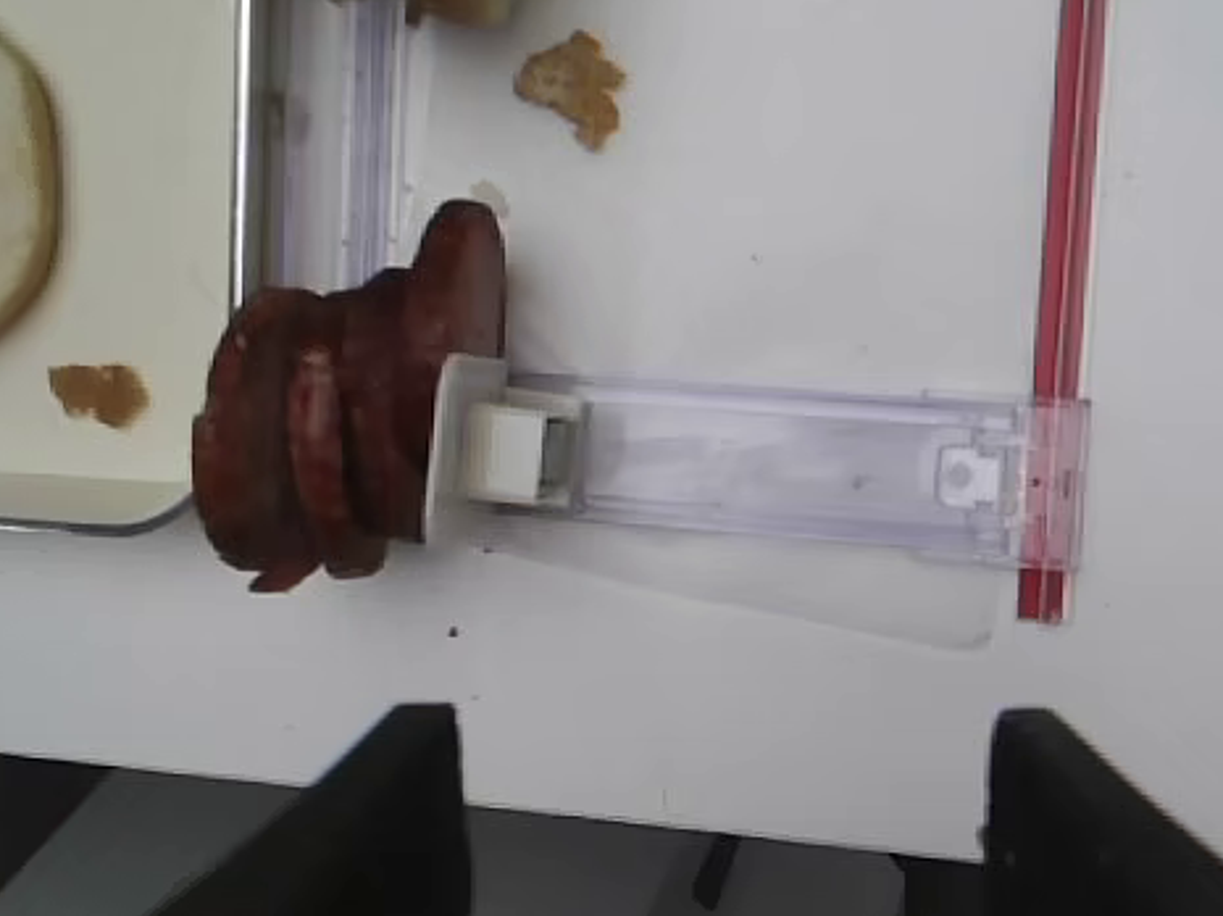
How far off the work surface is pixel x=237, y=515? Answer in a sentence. It's 65 millimetres up.
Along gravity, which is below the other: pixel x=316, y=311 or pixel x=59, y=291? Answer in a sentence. Pixel x=59, y=291 is lower.
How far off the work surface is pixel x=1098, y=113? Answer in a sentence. Its height is 0 millimetres.
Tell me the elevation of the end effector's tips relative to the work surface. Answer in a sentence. The drop is 181 millimetres.
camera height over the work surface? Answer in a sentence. It's 298 millimetres up.
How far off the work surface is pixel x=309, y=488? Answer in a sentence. Its height is 57 millimetres.
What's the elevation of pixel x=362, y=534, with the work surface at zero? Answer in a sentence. It's 43 millimetres up.
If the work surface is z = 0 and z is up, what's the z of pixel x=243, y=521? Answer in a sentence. It's 64 millimetres up.
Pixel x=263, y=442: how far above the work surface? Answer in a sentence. It's 64 millimetres up.
